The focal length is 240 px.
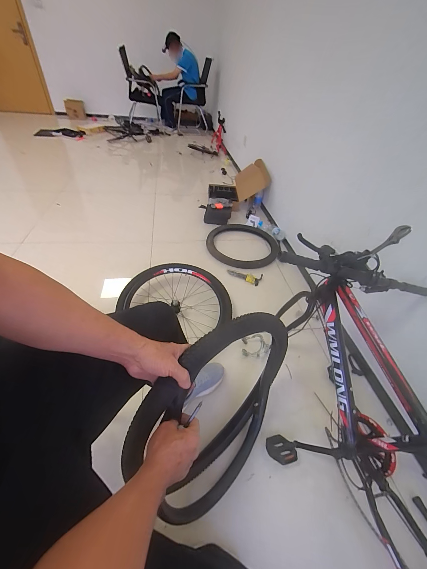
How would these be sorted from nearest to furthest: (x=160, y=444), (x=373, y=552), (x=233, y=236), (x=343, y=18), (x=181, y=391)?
(x=160, y=444), (x=181, y=391), (x=373, y=552), (x=343, y=18), (x=233, y=236)

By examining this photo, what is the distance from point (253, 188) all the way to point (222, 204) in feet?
1.273

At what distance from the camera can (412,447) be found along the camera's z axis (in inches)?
22.04

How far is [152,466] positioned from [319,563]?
63.8 centimetres

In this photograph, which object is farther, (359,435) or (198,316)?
(198,316)

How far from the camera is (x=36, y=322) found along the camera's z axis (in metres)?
0.318

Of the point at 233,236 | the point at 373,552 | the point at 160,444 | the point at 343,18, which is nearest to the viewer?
the point at 160,444

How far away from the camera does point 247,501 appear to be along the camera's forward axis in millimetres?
709

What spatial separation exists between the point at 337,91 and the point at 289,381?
4.251 feet

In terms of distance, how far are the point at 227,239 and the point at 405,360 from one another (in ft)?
3.746

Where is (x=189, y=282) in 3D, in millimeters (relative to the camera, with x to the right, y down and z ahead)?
(-129, -12, 1307)

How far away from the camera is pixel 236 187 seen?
2120mm

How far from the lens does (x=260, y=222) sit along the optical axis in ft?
5.816

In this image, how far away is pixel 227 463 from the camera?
2.356 ft

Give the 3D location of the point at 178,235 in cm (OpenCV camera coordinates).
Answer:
(-27.6, -38.5, 190.9)

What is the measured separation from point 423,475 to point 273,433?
46.9cm

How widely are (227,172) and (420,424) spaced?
8.337 feet

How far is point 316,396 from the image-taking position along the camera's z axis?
0.907m

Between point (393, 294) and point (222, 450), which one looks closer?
point (222, 450)

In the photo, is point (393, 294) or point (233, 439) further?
point (393, 294)

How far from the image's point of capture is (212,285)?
3.977 ft

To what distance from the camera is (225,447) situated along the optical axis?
2.424 ft

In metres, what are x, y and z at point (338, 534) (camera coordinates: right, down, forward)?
(0.340, 0.680, 0.658)
